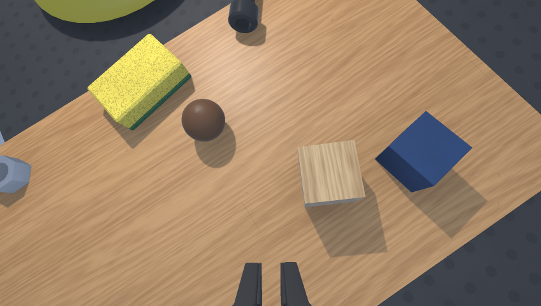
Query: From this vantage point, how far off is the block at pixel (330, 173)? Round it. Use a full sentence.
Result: The scene depth at the block at pixel (330, 173) is 8in.
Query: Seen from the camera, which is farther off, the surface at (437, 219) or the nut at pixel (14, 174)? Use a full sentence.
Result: Of the surface at (437, 219) and the nut at pixel (14, 174), the one sitting further away is the nut at pixel (14, 174).
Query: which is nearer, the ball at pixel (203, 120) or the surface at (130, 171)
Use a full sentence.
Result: When the ball at pixel (203, 120) and the surface at (130, 171) are compared by distance to the camera, the closer is the ball at pixel (203, 120).
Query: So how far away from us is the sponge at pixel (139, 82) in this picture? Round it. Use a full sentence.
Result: Looking through the camera, the sponge at pixel (139, 82) is about 10in away.
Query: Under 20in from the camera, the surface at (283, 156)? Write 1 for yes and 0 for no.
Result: 1
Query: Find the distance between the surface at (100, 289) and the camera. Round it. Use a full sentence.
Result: The distance between the camera and the surface at (100, 289) comes out to 9in.
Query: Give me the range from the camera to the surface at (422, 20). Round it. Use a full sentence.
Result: The photo places the surface at (422, 20) at a depth of 11in.
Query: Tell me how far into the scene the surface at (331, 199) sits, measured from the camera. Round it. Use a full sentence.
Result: From the viewpoint of this photo, the surface at (331, 199) is 8in away.
